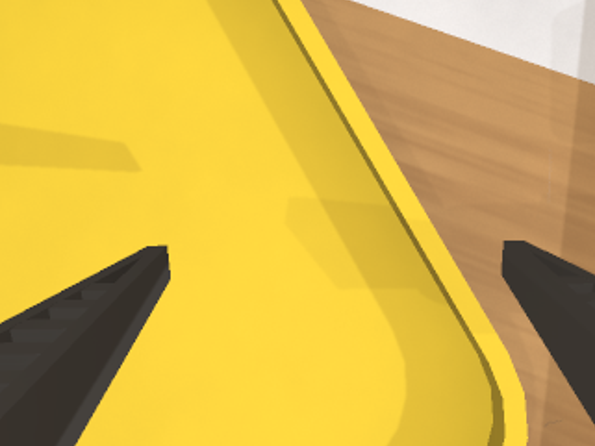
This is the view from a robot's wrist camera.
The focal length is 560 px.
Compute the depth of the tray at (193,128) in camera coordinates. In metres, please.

about 0.206 metres

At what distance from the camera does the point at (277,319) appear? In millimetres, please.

about 197 millimetres

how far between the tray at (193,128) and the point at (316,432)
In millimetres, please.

about 116 millimetres

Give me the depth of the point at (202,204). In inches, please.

about 8.0 inches

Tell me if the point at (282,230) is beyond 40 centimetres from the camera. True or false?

false

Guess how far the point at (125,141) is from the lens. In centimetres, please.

about 20.8 centimetres

